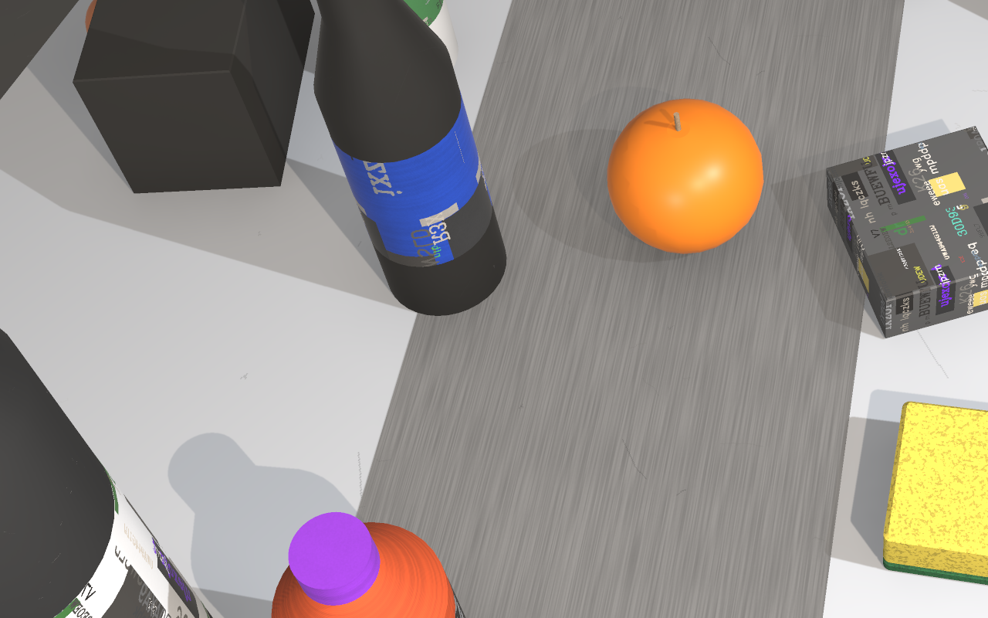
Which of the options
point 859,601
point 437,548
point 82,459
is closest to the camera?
point 82,459

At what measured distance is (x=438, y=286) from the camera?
0.802 m

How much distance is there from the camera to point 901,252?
75.8 cm

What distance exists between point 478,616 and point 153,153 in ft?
1.006

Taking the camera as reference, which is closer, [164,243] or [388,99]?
[388,99]

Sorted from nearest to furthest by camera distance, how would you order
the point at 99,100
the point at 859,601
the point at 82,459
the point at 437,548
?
the point at 82,459
the point at 859,601
the point at 437,548
the point at 99,100

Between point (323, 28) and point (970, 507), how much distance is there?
0.325m

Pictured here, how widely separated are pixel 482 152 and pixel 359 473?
19.2 cm

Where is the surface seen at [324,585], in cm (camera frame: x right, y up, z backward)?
(-5.8, -9.5, -58.9)

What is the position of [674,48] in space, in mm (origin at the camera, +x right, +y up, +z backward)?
(94, 136, -894)

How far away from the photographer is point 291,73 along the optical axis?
2.991ft

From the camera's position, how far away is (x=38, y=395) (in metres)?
0.552

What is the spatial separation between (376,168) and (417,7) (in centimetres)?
16.1

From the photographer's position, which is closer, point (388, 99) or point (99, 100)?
point (388, 99)

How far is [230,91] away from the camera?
82.9cm

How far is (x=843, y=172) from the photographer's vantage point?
2.591 ft

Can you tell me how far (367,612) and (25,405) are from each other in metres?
0.144

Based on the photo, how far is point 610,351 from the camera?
0.792 metres

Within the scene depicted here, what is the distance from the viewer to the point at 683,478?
74.7 centimetres

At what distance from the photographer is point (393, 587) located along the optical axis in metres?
0.609

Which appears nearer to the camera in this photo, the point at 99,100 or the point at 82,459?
the point at 82,459

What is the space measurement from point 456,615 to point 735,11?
0.404 meters

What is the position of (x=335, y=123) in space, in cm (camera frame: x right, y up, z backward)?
(-6.7, 7.8, -72.0)
